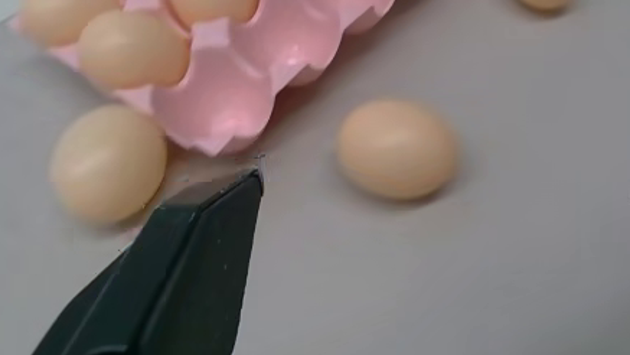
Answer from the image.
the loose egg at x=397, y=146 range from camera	20.9 cm
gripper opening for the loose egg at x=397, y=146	4.8 cm
